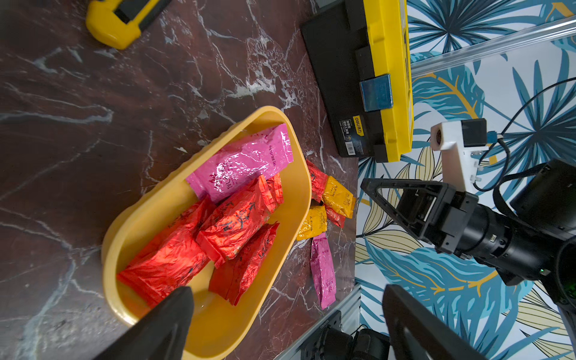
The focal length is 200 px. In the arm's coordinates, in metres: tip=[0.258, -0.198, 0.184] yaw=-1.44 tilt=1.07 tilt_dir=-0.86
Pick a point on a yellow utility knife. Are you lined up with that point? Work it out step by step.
Yellow utility knife: pixel (117, 19)
Where the gripper would land, going straight down: (138, 241)
Gap right in the image ≈ -0.023 m
Gap up in the image ≈ 0.175 m
Image right, in the arm's axes = (cos(yaw), sin(yaw)) = (cos(-1.44), sin(-1.44)) = (0.130, -0.991)
Image up, in the arm's axes = (-sin(yaw), cos(yaw)) = (0.991, 0.130)
Move = gap right * image right + gap up * image up = -0.023 * (0.130, -0.991) + 0.175 * (0.991, 0.130) = (0.170, 0.046) m
Goal = tip + move = (0.258, -0.198) + (0.170, 0.046) = (0.428, -0.152) m
Distance to move = sqrt(0.170^2 + 0.046^2) = 0.176 m
Lined up (within 0.02 m)? 0.176 >= 0.02, so no
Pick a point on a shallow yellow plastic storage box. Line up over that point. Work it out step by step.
Shallow yellow plastic storage box: pixel (220, 321)
Where the gripper would land, going straight down: (138, 241)
Gap right in the image ≈ 0.063 m
Gap up in the image ≈ -0.088 m
Image right, in the arm's axes = (cos(yaw), sin(yaw)) = (cos(-1.44), sin(-1.44)) = (0.130, -0.991)
Image up, in the arm's axes = (-sin(yaw), cos(yaw)) = (0.991, 0.130)
Move = gap right * image right + gap up * image up = 0.063 * (0.130, -0.991) + (-0.088) * (0.991, 0.130) = (-0.079, -0.074) m
Goal = tip + move = (0.258, -0.198) + (-0.079, -0.074) = (0.179, -0.272) m
Distance to move = sqrt((-0.079)^2 + (-0.074)^2) = 0.108 m
Lined up to begin with (within 0.02 m)? 0.108 >= 0.02, so no
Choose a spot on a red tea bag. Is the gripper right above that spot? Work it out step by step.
Red tea bag: pixel (235, 275)
Where the gripper would land, going straight down: (138, 241)
Gap right in the image ≈ 0.080 m
Gap up in the image ≈ -0.048 m
Image right, in the arm's axes = (cos(yaw), sin(yaw)) = (cos(-1.44), sin(-1.44)) = (0.130, -0.991)
Image up, in the arm's axes = (-sin(yaw), cos(yaw)) = (0.991, 0.130)
Move = gap right * image right + gap up * image up = 0.080 * (0.130, -0.991) + (-0.048) * (0.991, 0.130) = (-0.037, -0.086) m
Goal = tip + move = (0.258, -0.198) + (-0.037, -0.086) = (0.221, -0.284) m
Distance to move = sqrt((-0.037)^2 + (-0.086)^2) = 0.094 m
Lined up (within 0.02 m)? 0.094 >= 0.02, so no
